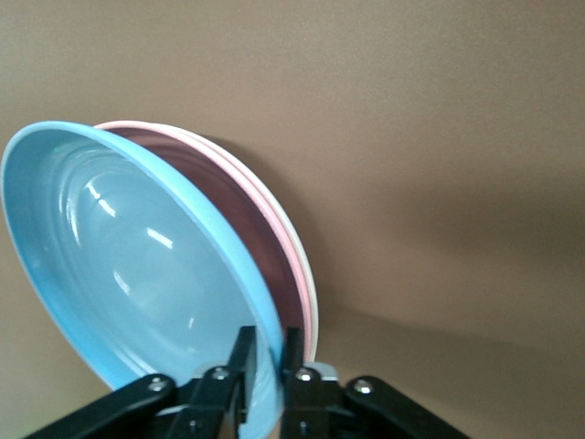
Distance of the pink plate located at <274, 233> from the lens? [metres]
0.172 m
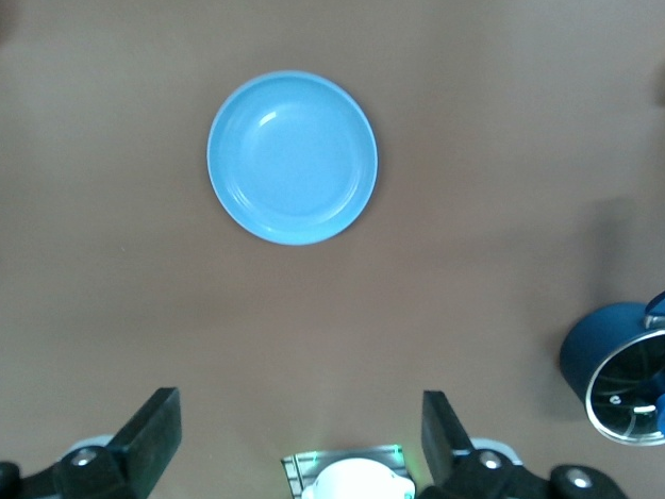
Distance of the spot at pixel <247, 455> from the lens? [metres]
0.671 m
